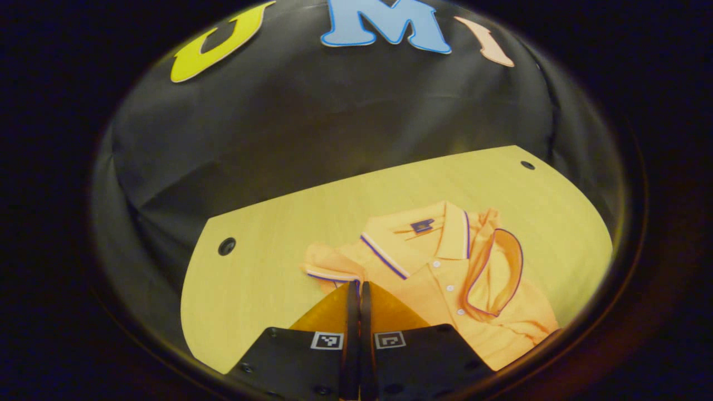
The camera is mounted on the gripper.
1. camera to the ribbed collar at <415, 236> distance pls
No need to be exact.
~27cm.
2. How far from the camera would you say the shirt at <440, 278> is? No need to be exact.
~20cm.
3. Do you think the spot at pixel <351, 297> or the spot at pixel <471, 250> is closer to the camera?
The spot at pixel <351, 297>.
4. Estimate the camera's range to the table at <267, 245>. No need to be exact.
~31cm.
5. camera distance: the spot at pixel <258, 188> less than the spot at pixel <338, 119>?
No.
